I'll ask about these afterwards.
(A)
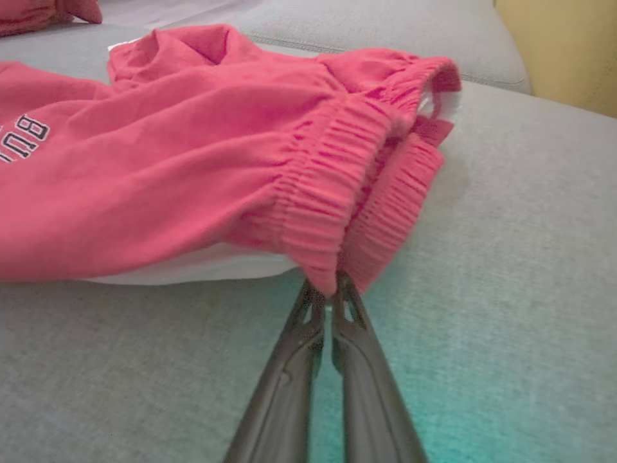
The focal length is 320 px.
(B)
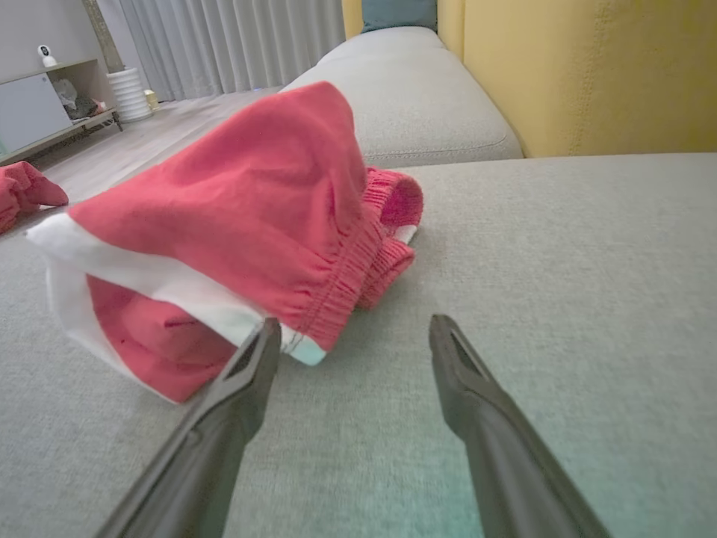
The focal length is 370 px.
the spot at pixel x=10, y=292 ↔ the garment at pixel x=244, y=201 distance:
0.266 metres.
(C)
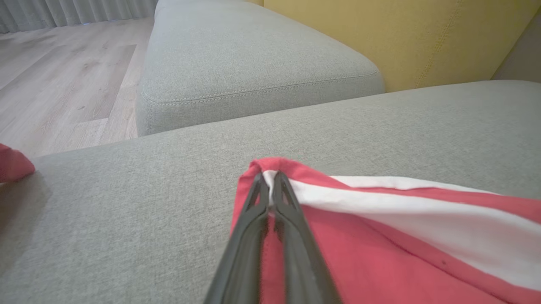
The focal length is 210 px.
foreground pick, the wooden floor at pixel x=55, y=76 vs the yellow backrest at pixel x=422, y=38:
The yellow backrest.
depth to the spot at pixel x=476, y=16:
0.378 metres.
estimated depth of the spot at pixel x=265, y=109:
0.398 metres.
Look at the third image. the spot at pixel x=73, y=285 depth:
0.106 metres.
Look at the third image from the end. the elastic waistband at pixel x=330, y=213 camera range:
0.090 metres.
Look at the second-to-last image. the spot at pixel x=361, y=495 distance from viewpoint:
0.128 metres.
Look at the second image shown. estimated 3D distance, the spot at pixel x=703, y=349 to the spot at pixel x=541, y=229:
0.111 metres.
